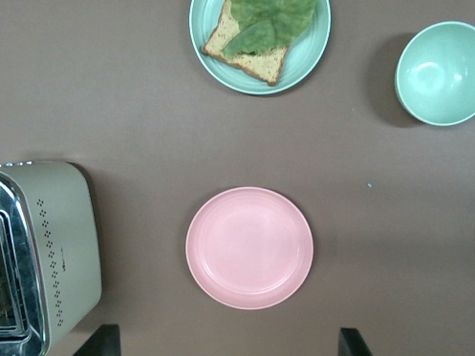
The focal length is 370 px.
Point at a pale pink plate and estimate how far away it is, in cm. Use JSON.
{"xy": [248, 237], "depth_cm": 59.4}
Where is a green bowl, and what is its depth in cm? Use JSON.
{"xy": [446, 73], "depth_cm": 52.8}
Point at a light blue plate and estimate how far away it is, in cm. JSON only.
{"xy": [306, 51], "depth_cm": 53.3}
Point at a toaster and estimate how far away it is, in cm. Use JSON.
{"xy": [19, 222], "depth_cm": 42.2}
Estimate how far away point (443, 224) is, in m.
0.578
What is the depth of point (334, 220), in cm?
58.5
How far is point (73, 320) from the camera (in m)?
0.515
